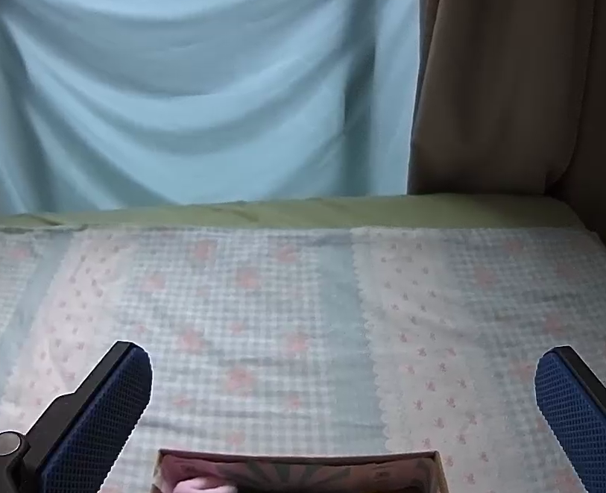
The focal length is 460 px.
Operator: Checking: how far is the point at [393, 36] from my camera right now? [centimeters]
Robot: 98.5 centimeters
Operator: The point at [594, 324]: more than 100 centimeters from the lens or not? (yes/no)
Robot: No
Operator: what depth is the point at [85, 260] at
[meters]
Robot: 0.865 meters
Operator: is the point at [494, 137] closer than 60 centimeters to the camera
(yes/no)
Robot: No
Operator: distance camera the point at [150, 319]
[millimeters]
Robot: 753 millimeters
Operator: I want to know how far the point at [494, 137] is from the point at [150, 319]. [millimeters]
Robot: 771 millimeters
